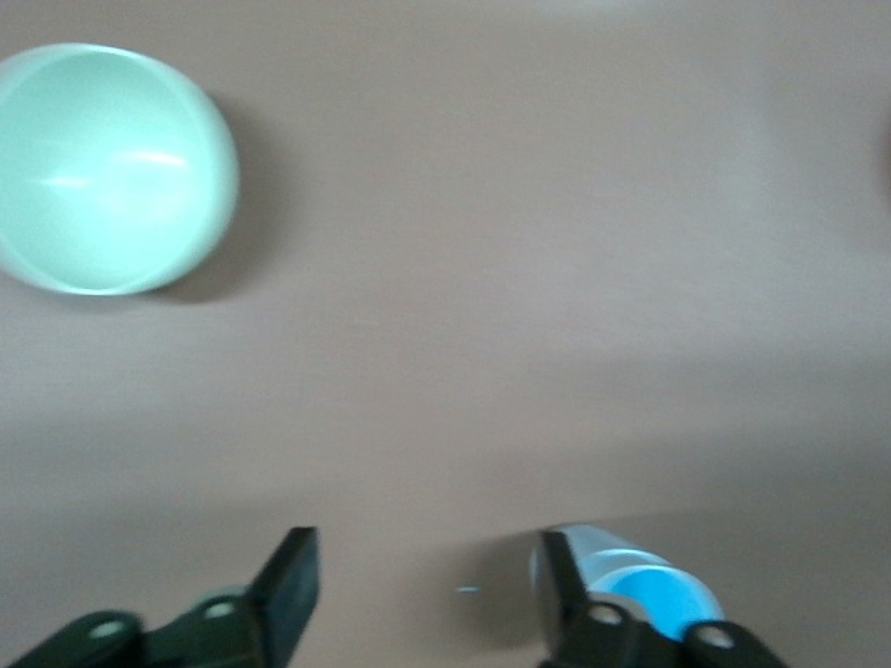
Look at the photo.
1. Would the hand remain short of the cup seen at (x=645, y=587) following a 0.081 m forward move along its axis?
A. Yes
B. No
A
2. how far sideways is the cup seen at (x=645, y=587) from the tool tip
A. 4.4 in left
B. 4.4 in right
B
